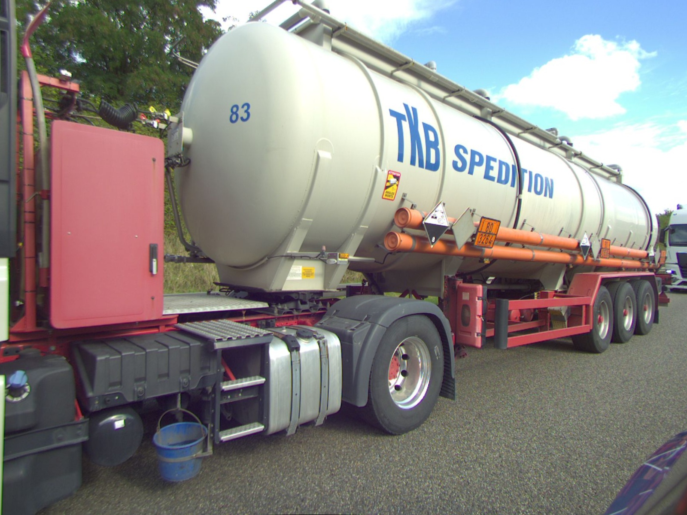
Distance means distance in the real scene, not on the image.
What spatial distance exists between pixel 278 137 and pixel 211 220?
99 centimetres

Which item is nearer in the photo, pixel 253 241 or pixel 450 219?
pixel 253 241

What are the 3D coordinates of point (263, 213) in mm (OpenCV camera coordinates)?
(-626, -334, 3273)

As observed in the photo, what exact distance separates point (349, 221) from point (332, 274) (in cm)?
58

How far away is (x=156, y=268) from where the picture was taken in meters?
2.49

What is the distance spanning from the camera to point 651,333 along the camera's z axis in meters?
8.75

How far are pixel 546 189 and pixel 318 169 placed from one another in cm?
393

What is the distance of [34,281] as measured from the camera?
1.97 meters

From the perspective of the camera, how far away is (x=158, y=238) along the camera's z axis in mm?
2508

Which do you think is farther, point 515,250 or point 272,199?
point 515,250

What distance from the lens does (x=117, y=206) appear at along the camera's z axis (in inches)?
92.2

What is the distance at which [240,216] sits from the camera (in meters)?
3.37

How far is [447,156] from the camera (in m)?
4.32

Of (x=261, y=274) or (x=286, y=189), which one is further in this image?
(x=261, y=274)

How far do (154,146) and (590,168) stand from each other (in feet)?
24.5

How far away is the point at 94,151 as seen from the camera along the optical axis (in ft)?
7.42

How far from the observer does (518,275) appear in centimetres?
758

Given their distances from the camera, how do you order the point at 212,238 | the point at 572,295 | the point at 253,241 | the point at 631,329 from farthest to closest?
the point at 631,329
the point at 572,295
the point at 212,238
the point at 253,241

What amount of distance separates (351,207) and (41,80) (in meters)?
2.32

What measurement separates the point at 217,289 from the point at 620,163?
9701 mm

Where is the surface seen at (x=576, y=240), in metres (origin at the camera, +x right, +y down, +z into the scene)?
(3.26, -0.24, 6.23)

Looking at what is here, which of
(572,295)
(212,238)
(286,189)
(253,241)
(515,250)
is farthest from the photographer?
(572,295)

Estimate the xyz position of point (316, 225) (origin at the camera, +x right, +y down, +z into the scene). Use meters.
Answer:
(-0.23, -0.26, 3.50)
